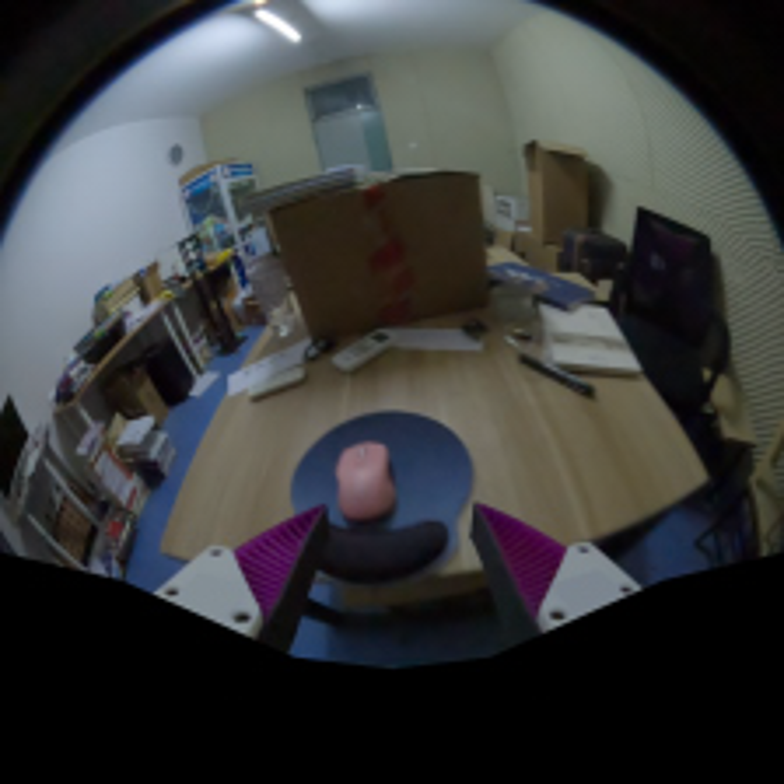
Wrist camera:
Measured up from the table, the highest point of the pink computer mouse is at 4.1 centimeters.
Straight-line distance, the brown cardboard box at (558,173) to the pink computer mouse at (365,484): 226.1 centimeters.
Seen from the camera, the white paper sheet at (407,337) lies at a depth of 61.2 centimeters.
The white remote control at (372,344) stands 1.7 centimeters high.
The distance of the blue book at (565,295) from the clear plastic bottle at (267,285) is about 69.2 centimeters.
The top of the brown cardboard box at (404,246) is 29.3 centimeters above the table.
